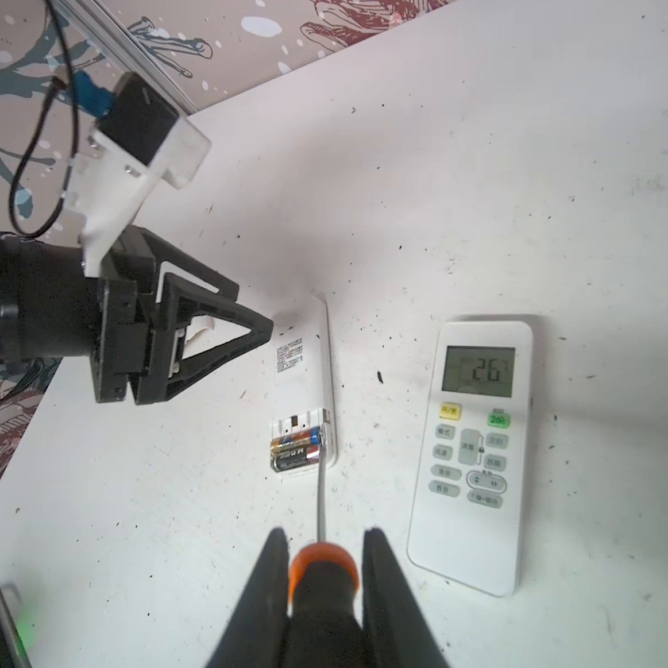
The display at (476, 366) and the white remote control at (464, 522) are 3.1 inches apart.
Side to side, the width of the white remote control is about 2.1 inches.
The range from the camera to the white remote control is 7.7 inches.
The breadth of the display at (476, 366) is about 1.0 inches.
The longest visible dimension of the display at (476, 366) is 1.4 inches.
